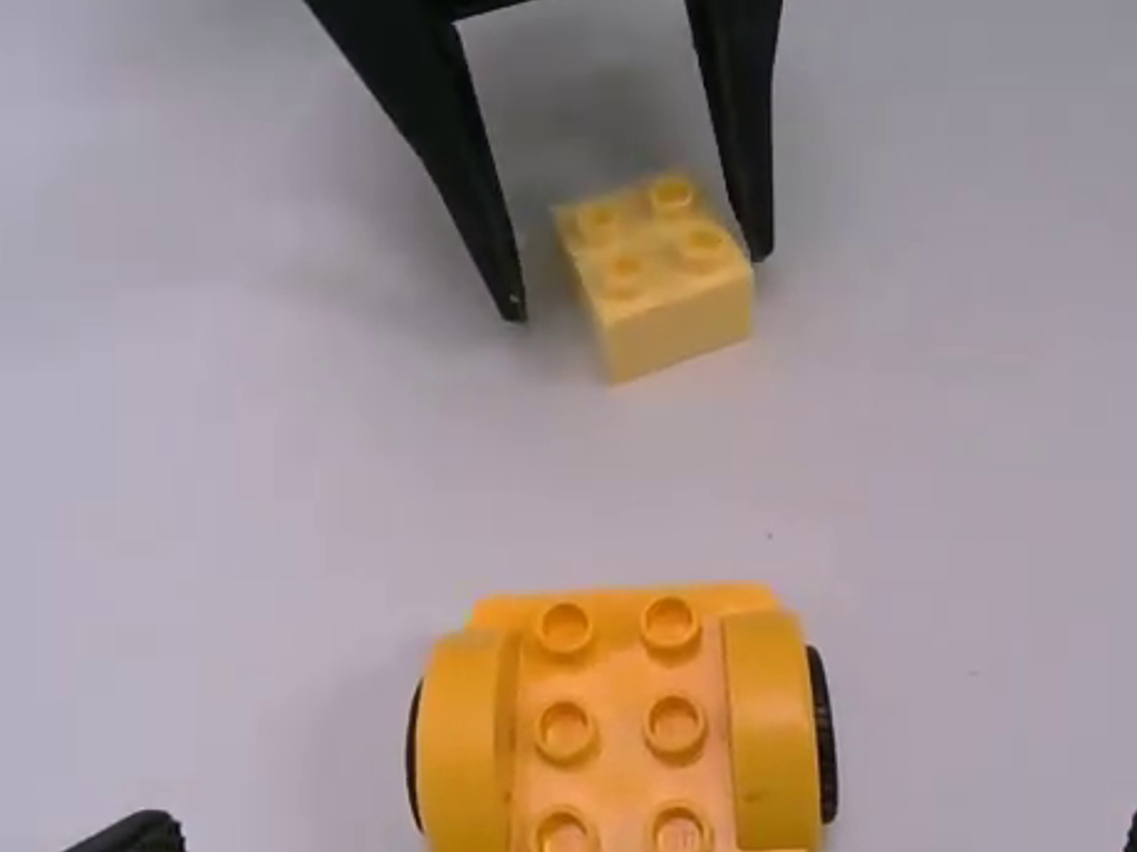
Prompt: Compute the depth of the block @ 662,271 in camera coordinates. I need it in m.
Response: 0.192 meters

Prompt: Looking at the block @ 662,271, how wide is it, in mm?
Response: 33 millimeters

